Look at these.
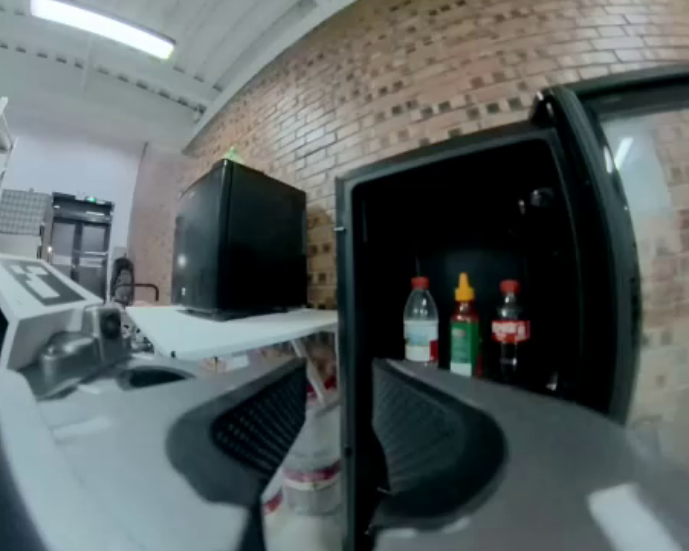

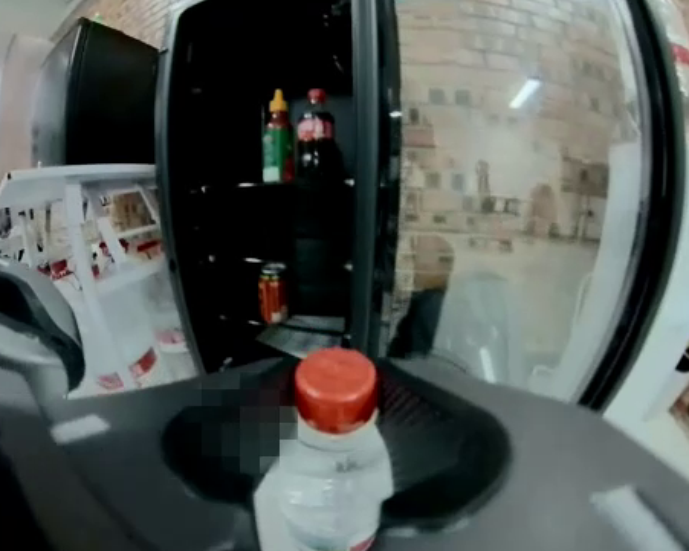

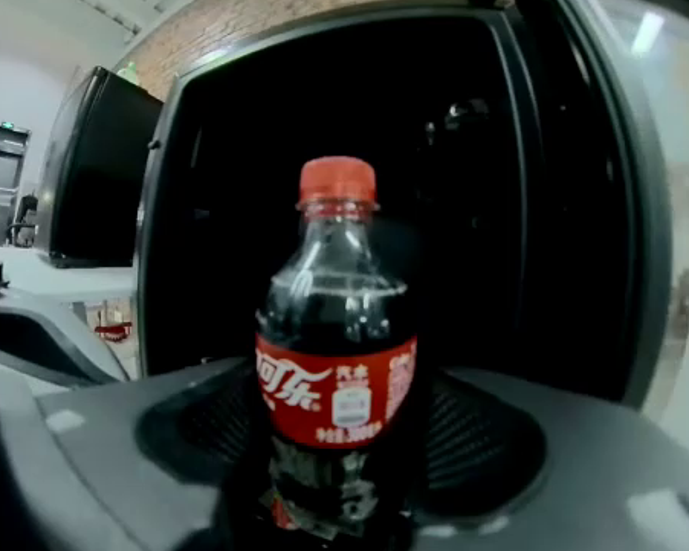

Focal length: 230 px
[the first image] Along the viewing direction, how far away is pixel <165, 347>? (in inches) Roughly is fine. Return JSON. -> {"result_in": 12}
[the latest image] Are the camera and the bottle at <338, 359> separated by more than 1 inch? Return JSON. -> {"result": true}
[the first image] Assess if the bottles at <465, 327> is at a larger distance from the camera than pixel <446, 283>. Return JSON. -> {"result": false}
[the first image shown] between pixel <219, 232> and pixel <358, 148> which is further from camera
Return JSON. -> {"result": "pixel <358, 148>"}
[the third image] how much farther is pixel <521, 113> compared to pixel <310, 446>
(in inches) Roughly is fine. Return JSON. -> {"result_in": 1}
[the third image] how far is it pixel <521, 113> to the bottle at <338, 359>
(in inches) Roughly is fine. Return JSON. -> {"result_in": 6}
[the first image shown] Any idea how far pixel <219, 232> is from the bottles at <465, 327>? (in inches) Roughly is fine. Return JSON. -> {"result_in": 25}
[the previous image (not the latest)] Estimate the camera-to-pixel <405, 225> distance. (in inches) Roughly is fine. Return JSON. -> {"result_in": 26}
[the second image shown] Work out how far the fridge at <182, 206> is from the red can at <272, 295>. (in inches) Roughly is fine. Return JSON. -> {"result_in": 9}
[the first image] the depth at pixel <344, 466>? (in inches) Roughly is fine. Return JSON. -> {"result_in": 15}
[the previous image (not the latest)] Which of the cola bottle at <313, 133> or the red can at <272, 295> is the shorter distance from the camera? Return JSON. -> {"result": "cola bottle"}
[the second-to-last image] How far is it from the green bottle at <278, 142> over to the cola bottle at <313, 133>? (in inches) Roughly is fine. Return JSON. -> {"result_in": 3}
